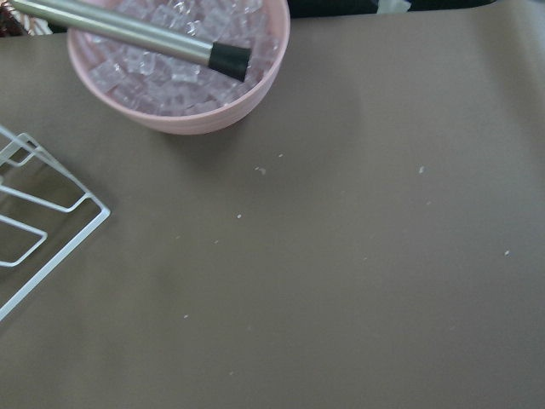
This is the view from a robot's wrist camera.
Prompt: Please tell me whether the point at [20, 125] or the point at [32, 392] is farther from the camera.
Response: The point at [20, 125]

Prompt: How far into the scene is the point at [241, 260], counting from the camera?
Response: 391 mm

Prompt: For the point at [513, 163] and the point at [212, 59], which is farther from the camera?
Response: The point at [513, 163]

